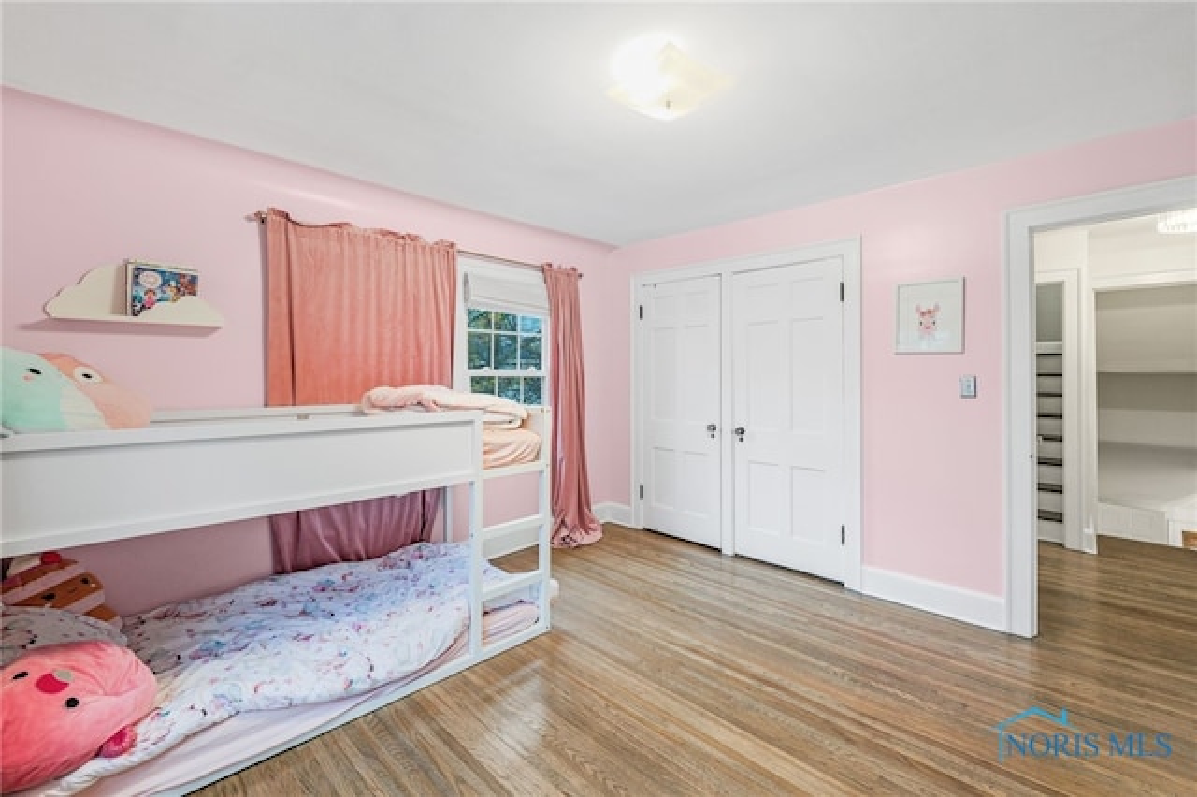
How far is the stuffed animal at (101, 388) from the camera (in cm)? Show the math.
Edges: (39, 353), (150, 420)
Actual size: about 43.7 cm
Size in pixels = sqrt((150 - 39)^2 + (420 - 353)^2) = 130 px
Focal length: about 520 px
Depth = focal length * actual size / size in pixels = 520 * 43.7 / 130 = 174.8 cm
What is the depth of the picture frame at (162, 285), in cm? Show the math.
Edges: (125, 288), (199, 288)
Actual size: about 32.1 cm
Size in pixels = 199 - 125 = 74 px
Depth = focal length * actual size / size in pixels = 520 * 32.1 / 74 = 225.6 cm
